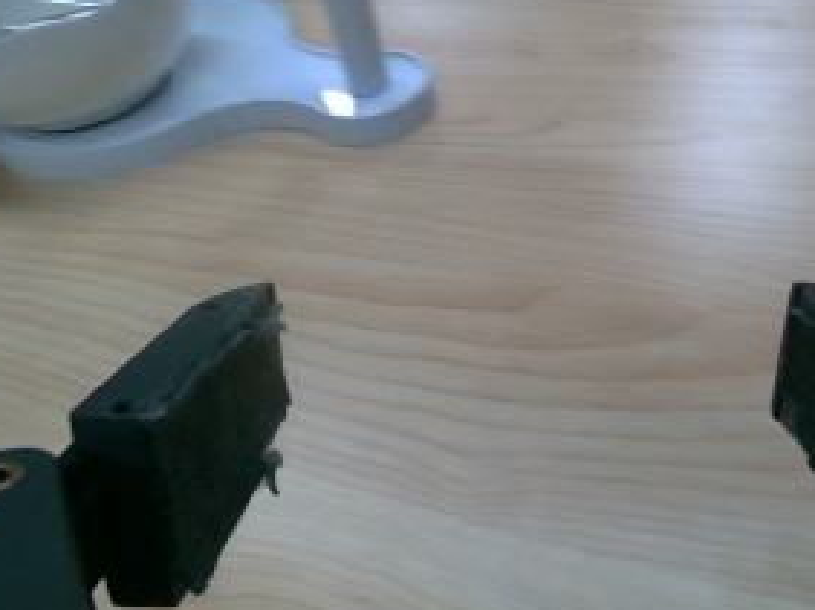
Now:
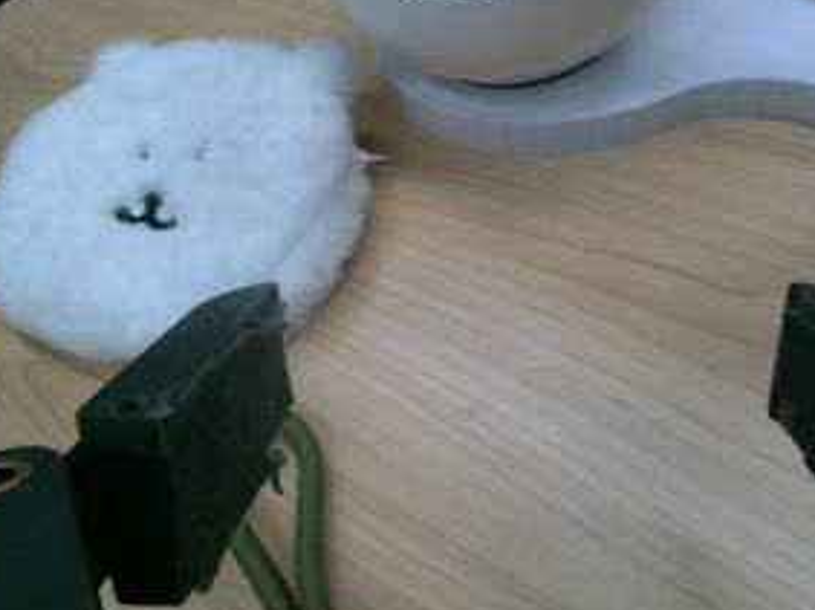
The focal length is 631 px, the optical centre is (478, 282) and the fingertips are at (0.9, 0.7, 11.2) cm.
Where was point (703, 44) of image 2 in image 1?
[225, 84]
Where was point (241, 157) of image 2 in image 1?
out of view
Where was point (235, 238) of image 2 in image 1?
out of view
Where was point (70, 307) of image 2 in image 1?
out of view
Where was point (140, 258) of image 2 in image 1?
out of view
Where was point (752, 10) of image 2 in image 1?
[263, 58]
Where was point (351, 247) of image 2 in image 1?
out of view
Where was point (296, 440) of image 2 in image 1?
out of view
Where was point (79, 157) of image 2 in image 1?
out of view
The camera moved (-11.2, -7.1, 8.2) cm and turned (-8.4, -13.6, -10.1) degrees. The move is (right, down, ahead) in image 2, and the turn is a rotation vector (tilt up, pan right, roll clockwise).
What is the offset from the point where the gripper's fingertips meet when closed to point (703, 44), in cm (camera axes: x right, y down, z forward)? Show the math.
Same point in image 1: (225, 84)
Lens distortion: small
With the camera's turn undone = (225, 84) rotated by (8.4, 13.6, 10.1) degrees = (422, -37)
Shift in x = 422 - 703 = -281 px
Pixels from centre = 422 - 478 = -56 px
Depth = (focal length * move right - pixels from centre * move ahead) / shift = (631 * (-11.2) - (-56) * 8.2) / (-281) = (-7067.2 - (-459.2)) / (-281) = -6608 / (-281) = 23.5 cm
Right of the camera = (x - centre x) * depth / focal length = (703 - 478) * 23.5 / 631 = 8.4 cm
Down from the camera = (y - centre y) * depth / focal length = (44 - 282) * 23.5 / 631 = -8.9 cm
From the fingertips = (right, down, depth) - fingertips = (8.4, -8.9, 23.5) - (0.9, 0.7, 11.2) = (7.5, -9.6, 12.3) cm
Between the fingers? no
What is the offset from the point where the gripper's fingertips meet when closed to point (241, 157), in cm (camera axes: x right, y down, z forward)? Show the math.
Same point in image 1: out of view, so can't triangulate
Depth ~ 20.6 cm
Right of the camera = (x - centre x) * depth / focal length = (241 - 478) * 20.6 / 631 = -7.7 cm
Down from the camera = (y - centre y) * depth / focal length = (157 - 282) * 20.6 / 631 = -4.1 cm
From the fingertips = (right, down, depth) - fingertips = (-7.7, -4.1, 20.6) - (0.9, 0.7, 11.2) = (-8.6, -4.8, 9.4) cm
Between the fingers? no
